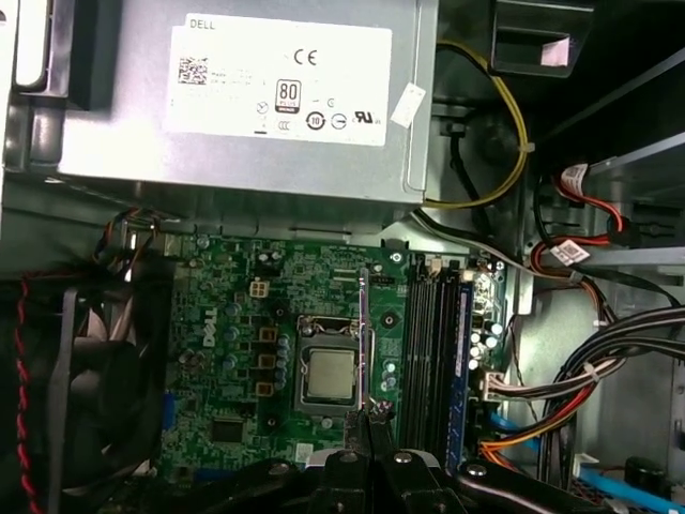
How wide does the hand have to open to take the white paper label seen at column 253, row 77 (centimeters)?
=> 4.3 centimeters
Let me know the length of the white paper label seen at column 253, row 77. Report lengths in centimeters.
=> 7.7 centimeters
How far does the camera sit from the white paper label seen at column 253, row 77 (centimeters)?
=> 14.9 centimeters
